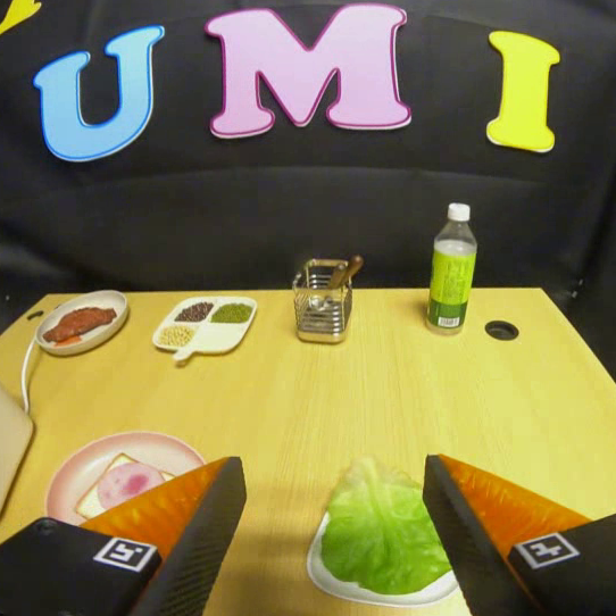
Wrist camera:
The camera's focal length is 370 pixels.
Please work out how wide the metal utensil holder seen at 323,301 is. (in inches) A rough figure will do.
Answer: 3 inches
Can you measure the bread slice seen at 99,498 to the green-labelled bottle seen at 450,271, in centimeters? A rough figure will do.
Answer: 53 centimeters
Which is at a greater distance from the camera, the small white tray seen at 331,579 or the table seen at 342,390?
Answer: the table
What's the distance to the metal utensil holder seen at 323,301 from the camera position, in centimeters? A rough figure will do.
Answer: 53 centimeters
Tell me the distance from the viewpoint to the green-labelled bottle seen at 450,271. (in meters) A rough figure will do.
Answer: 0.49 meters
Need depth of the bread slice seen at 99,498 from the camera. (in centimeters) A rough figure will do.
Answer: 27 centimeters
